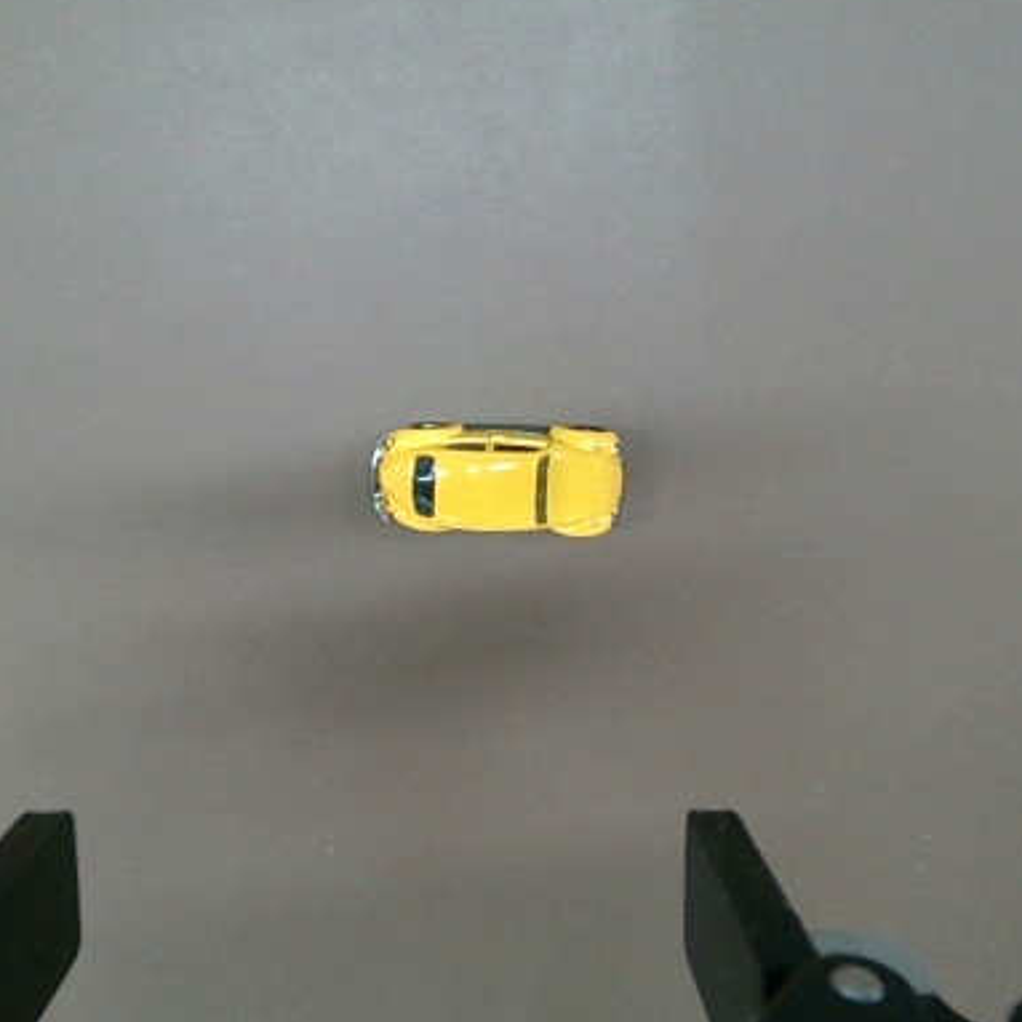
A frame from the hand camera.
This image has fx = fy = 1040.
Grasp planning: width of the yellow beetle car, in m? Leave out the unit. Answer: 0.046
Longest visible extent of the yellow beetle car, in m? Leave out the unit. Answer: 0.107
What's the distance to the yellow beetle car from the camera position, in m? Leave out the unit. Answer: 0.435
